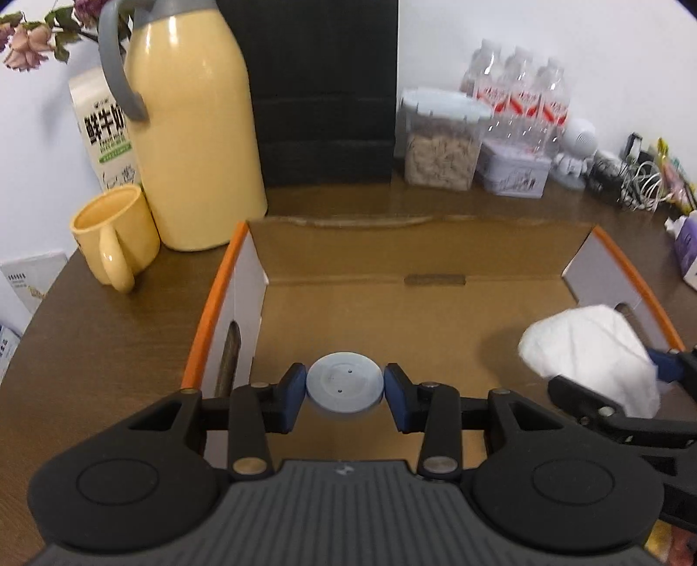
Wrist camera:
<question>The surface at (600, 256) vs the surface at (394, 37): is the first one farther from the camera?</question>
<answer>no</answer>
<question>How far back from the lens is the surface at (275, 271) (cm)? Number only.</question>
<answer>27.8</answer>
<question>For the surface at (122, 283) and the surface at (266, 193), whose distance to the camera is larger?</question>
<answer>surface at (266, 193)</answer>
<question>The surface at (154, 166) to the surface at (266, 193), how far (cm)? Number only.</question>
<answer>17.9</answer>
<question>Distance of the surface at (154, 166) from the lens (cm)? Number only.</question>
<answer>26.0</answer>
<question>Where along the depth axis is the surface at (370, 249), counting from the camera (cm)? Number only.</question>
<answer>26.7</answer>
